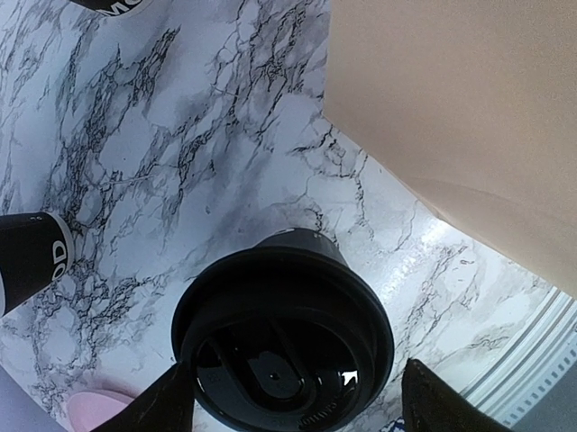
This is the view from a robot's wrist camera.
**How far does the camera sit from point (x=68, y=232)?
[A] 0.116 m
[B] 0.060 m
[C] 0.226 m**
C

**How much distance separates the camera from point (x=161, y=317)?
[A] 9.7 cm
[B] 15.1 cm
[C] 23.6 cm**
C

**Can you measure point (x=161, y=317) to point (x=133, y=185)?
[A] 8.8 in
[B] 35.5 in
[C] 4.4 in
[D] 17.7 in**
C

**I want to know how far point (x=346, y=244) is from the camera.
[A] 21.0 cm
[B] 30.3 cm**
A

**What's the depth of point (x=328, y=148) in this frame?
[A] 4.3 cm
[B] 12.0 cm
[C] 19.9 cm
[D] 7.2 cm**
C

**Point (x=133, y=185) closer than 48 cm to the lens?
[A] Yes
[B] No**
A

